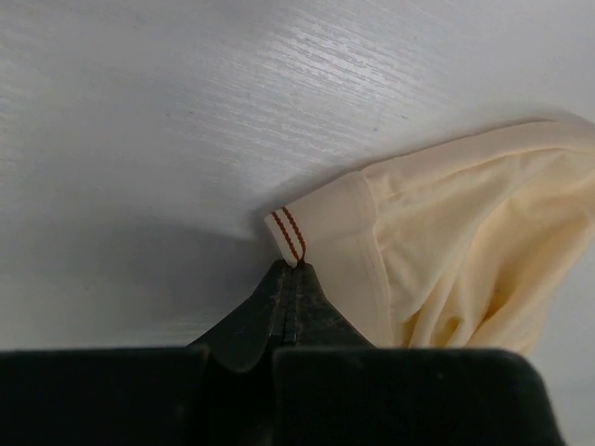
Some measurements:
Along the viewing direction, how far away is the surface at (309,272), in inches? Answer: 5.1 in
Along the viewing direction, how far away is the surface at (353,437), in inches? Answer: 1.2 in
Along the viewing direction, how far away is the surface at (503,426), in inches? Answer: 1.2 in
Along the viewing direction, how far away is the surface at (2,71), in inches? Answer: 3.8 in
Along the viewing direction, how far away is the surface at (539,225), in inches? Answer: 7.3 in
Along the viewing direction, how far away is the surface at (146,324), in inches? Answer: 5.4 in
